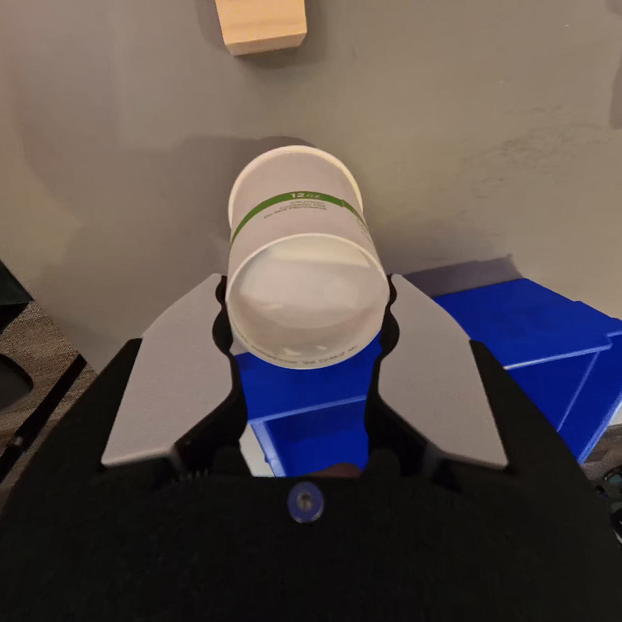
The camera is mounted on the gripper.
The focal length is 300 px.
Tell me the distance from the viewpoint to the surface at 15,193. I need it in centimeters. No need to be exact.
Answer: Approximately 19 centimetres.
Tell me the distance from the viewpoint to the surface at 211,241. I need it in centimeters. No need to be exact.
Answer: Approximately 22 centimetres.
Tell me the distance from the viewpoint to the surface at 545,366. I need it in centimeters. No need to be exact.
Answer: Approximately 29 centimetres.
